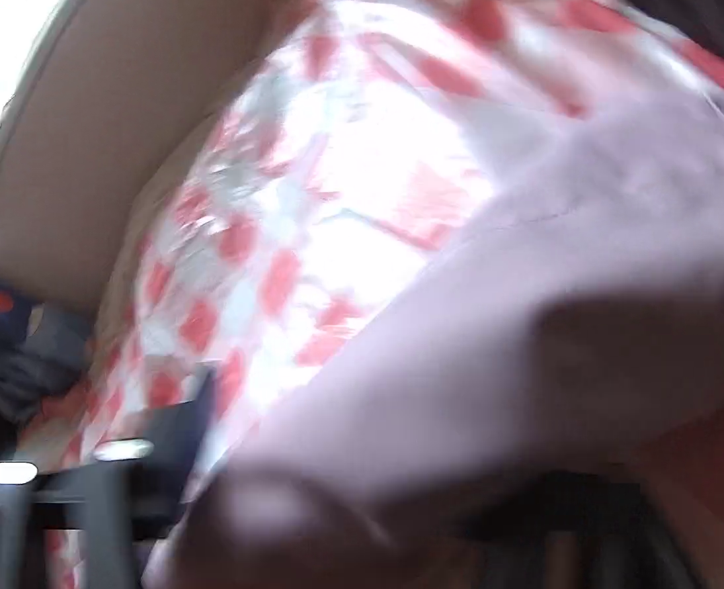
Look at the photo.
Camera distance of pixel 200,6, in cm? 64.2
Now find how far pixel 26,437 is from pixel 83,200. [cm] 64.7
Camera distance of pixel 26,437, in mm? 748
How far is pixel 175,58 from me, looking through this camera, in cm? 68.2
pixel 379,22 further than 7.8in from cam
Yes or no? yes
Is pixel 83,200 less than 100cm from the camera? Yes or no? yes
